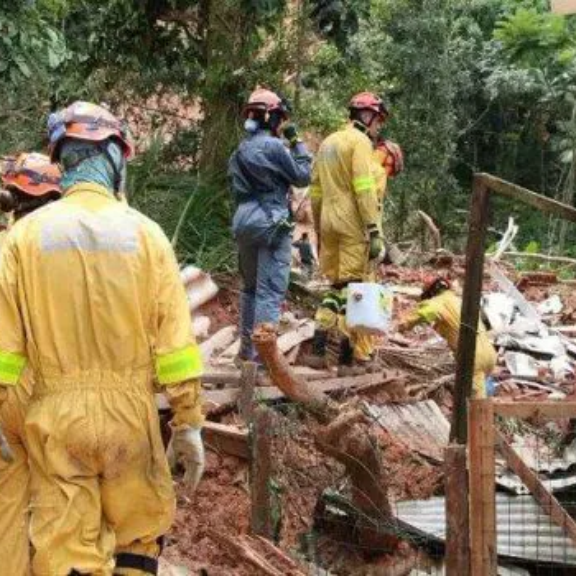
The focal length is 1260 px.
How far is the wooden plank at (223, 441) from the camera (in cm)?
806.2
